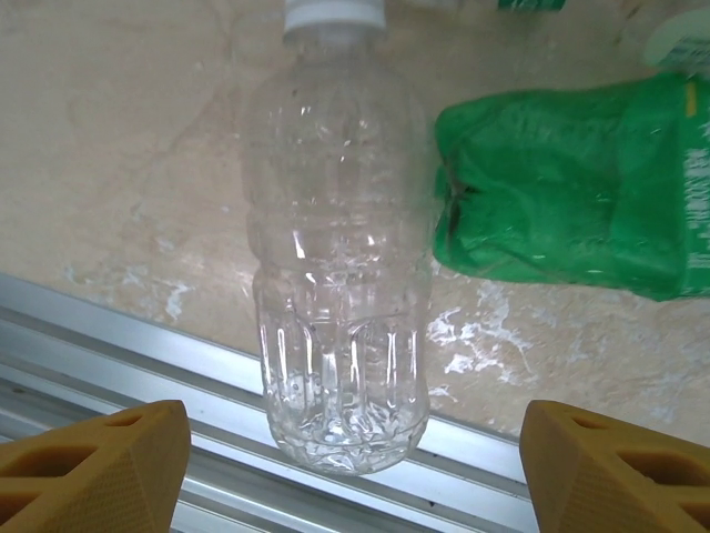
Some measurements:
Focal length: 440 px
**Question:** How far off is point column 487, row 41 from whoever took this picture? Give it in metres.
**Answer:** The depth is 0.157 metres.

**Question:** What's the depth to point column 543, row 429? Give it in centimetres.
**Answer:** About 8.4 centimetres.

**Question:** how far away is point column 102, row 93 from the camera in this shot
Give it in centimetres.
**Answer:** Estimated at 18.3 centimetres.

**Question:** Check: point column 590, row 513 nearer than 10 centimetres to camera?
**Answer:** Yep.

